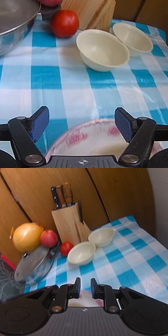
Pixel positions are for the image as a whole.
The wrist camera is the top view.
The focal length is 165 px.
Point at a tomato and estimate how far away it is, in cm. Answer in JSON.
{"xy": [64, 23], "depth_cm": 34.8}
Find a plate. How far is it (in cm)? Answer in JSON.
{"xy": [83, 135], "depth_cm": 19.5}
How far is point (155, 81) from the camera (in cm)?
36.7
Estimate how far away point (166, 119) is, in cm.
29.9
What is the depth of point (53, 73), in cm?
30.5
